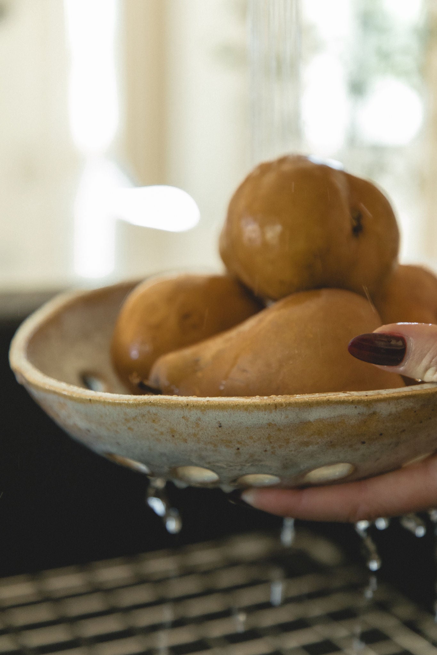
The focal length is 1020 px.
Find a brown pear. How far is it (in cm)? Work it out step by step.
Pixel: (279, 351)
Edge pixels: (150, 377), (380, 324)
Apparent size = sqrt((380 - 150)^2 + (377 - 324)^2) = 236 px
True size: about 9.7 cm
Depth = focal length * true size / apparent size = 1020 * 9.7 / 236 = 41.9 cm
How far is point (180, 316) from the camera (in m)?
0.472
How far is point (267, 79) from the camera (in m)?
0.460
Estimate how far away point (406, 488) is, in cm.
45.6
